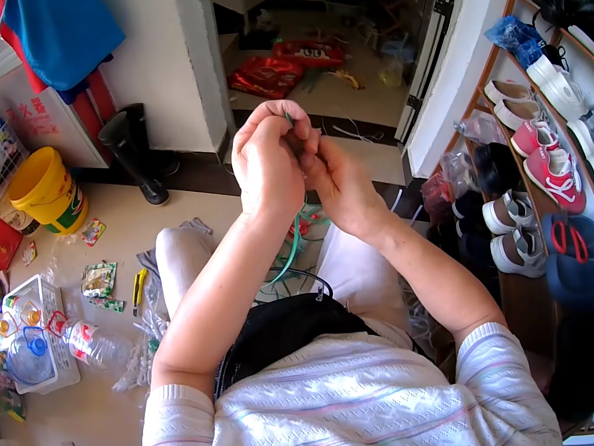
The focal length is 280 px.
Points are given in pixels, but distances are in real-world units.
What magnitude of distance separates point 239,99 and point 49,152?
1.127m

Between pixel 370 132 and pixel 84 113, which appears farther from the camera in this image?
pixel 370 132

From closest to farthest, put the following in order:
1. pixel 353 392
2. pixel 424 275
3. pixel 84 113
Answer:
pixel 353 392
pixel 424 275
pixel 84 113

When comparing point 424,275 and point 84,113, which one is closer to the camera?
point 424,275

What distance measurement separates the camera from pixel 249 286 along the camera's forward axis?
256 millimetres

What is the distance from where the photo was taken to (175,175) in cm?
112.4

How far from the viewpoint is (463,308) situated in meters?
0.266

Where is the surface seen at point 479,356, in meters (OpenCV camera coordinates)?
(0.189, 0.132, 0.207)

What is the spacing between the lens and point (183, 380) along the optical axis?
23.0cm

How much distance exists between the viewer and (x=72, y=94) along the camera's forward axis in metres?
0.568

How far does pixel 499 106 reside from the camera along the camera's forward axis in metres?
0.528

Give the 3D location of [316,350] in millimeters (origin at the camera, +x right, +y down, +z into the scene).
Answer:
(27, 158, 316)

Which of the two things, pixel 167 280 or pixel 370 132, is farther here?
pixel 370 132

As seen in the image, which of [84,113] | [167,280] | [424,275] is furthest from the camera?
[84,113]

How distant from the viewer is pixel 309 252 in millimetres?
974

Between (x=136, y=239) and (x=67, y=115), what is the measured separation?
58.2cm

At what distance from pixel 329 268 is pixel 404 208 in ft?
2.282

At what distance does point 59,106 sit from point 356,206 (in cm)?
106.5

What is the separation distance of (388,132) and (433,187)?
450 millimetres

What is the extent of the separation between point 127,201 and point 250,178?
110.1 cm

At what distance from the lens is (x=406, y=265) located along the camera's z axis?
0.882ft

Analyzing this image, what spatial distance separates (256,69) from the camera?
1501 millimetres

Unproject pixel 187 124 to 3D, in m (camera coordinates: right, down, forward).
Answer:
(-0.421, -0.390, 0.969)
